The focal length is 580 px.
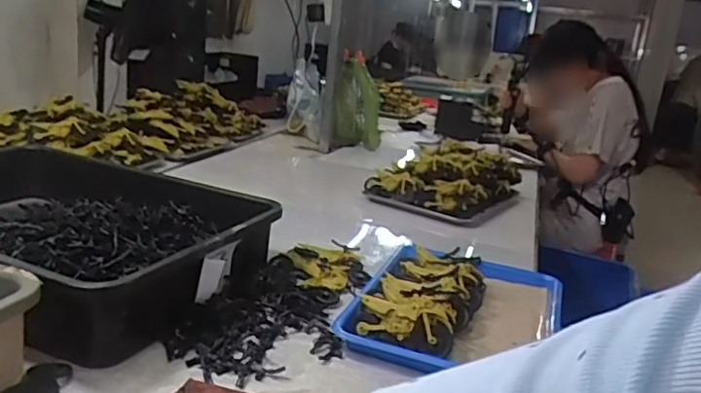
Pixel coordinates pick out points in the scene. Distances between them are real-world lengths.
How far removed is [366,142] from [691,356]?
65.33 inches

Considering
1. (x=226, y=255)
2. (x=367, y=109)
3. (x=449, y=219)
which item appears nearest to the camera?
(x=226, y=255)

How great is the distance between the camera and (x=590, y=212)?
1.96 m

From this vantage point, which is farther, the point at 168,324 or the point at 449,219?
the point at 449,219

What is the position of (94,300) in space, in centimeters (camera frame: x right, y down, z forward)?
(-24.3, 9.9, 55.2)

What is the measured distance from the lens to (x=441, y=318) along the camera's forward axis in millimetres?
666

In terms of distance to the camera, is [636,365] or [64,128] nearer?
[636,365]

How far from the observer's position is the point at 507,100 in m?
2.17

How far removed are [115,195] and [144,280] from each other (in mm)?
404

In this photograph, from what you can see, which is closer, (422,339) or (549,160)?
(422,339)

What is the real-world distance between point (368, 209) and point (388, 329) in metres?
0.59

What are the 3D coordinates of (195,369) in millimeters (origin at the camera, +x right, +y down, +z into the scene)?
(-159, 177, 595)

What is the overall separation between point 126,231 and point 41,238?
0.11 metres

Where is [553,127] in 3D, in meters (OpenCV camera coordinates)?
(0.693, -0.234, 1.979)

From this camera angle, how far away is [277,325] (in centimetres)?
69.8

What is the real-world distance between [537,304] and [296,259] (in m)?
0.36

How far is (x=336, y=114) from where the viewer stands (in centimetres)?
178.7

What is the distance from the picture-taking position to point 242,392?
1.828 feet

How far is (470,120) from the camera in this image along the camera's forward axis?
2.17m

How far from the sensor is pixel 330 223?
1.26m

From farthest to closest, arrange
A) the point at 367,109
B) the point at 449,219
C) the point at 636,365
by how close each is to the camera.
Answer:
the point at 367,109, the point at 449,219, the point at 636,365

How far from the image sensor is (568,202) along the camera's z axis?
1.95 metres

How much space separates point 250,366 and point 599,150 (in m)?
1.57
